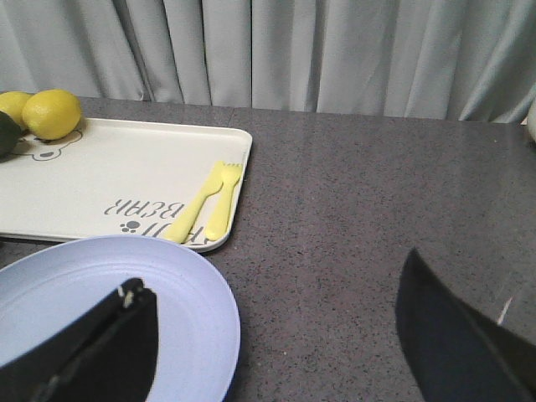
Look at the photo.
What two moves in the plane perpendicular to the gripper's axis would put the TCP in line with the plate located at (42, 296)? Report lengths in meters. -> left: 0.195 / down: 0.138
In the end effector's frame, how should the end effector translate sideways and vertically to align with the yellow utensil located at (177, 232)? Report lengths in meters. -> left: 0.096 / down: 0.118
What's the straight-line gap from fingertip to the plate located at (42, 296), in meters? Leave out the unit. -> 0.312
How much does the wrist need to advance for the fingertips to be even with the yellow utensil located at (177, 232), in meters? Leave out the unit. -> 0.286
